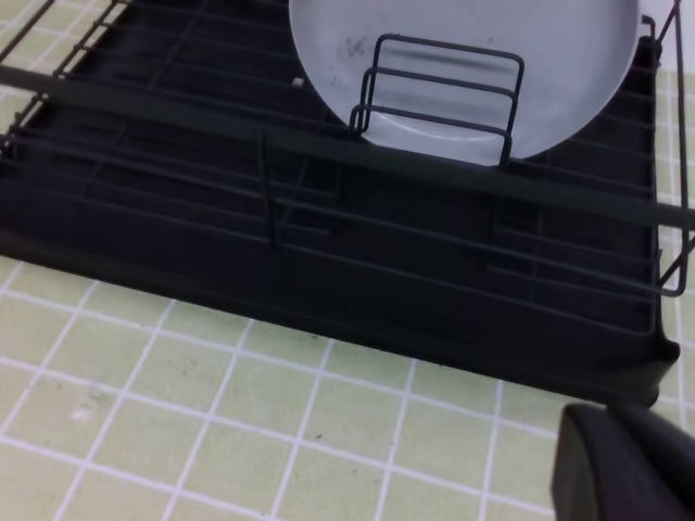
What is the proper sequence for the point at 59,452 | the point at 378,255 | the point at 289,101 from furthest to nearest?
the point at 289,101 → the point at 378,255 → the point at 59,452

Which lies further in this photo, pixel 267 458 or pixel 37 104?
pixel 37 104

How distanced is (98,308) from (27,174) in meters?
0.107

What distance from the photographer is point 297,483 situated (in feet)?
1.075

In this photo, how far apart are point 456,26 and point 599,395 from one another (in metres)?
0.225

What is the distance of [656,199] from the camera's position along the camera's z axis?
1.376 feet

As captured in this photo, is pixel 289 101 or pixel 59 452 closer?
pixel 59 452

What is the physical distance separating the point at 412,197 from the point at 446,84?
7.2 cm

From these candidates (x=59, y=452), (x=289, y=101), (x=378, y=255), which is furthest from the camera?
(x=289, y=101)

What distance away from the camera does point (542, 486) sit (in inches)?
13.03

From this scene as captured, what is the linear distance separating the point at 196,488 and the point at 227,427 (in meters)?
0.034

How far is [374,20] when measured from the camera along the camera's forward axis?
1.310 feet

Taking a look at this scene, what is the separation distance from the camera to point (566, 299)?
1.230 ft

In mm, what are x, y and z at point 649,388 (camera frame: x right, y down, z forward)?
(163, 56, 347)

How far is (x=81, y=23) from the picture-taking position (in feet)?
1.683

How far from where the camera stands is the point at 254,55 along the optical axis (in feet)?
1.588

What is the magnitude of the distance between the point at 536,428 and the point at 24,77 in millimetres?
307

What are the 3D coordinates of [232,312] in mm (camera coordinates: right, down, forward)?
(-60, 18, 381)

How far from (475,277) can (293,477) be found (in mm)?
153

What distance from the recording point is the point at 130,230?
39.5 cm

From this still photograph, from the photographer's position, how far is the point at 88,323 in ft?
1.216

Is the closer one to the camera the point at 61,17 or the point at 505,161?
the point at 505,161

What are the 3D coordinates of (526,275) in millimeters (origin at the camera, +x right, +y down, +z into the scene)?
(108, -3, 379)
